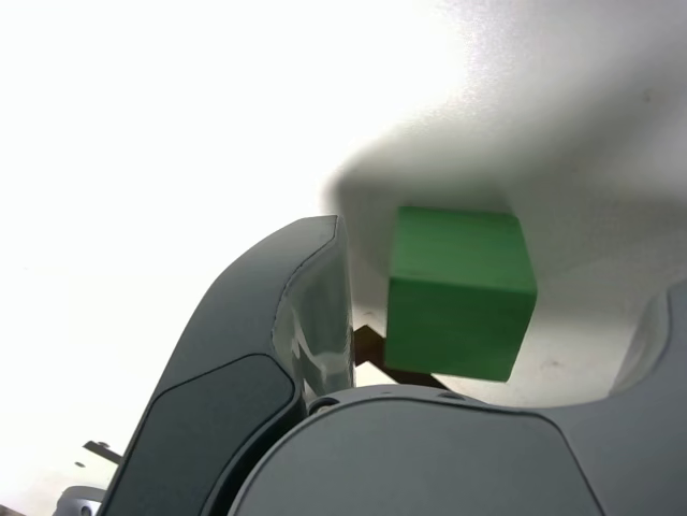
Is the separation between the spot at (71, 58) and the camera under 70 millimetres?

No.

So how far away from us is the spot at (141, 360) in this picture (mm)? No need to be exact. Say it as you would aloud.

Two hundred forty millimetres.

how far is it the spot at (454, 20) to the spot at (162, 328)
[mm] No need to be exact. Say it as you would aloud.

One hundred ninety millimetres.

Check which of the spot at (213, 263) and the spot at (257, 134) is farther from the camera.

The spot at (213, 263).

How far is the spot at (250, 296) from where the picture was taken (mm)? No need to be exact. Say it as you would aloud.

Eighty-seven millimetres.

